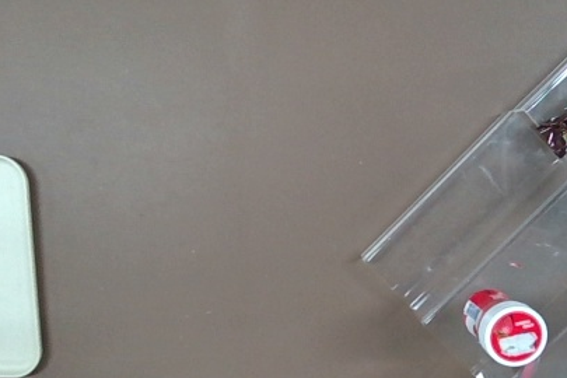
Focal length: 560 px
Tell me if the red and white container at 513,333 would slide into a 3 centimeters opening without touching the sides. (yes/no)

no

